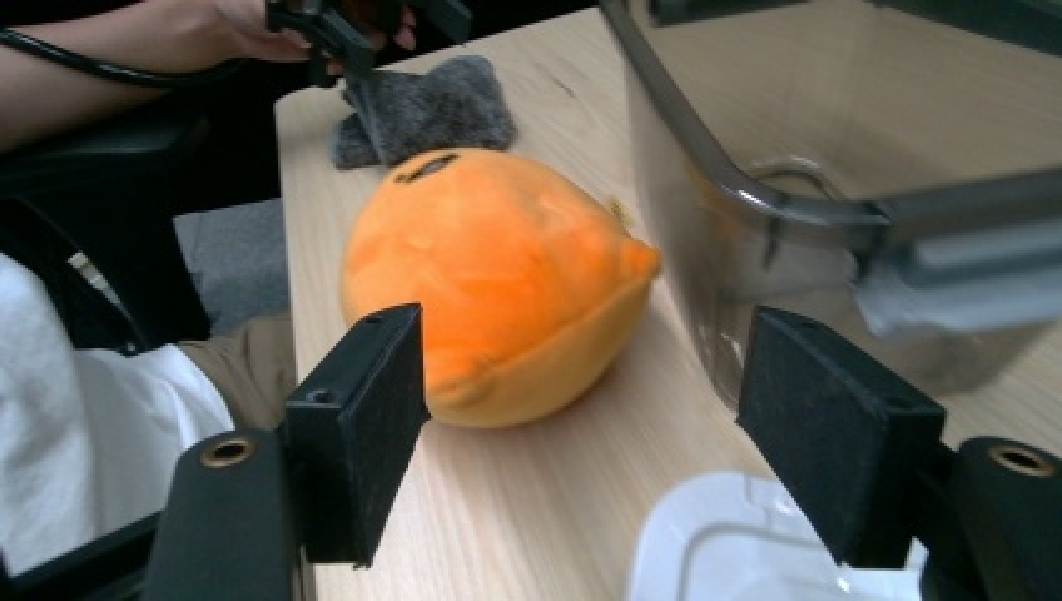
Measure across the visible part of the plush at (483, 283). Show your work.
Physical span: about 13.0 cm
Edge pixels: (373, 193), (598, 377)
Span in the image = sqrt((598 - 373)^2 + (377 - 193)^2) = 291 px
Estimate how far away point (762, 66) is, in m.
0.34
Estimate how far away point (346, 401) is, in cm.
6.8
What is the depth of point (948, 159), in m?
0.27
